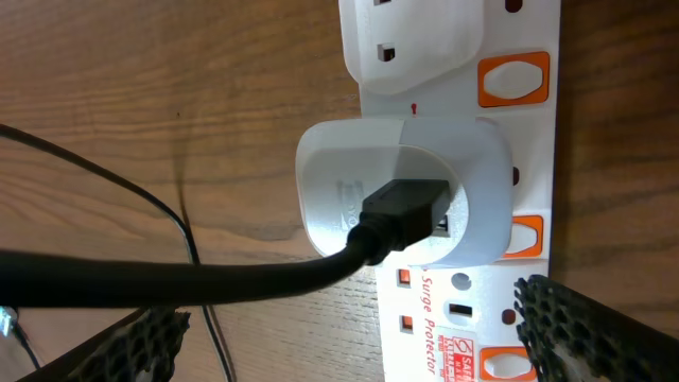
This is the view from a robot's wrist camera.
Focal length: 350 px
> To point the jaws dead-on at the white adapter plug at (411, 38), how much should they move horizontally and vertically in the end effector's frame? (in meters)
0.025 meters right / 0.069 meters up
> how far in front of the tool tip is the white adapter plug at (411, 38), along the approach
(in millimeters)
approx. 52 millimeters
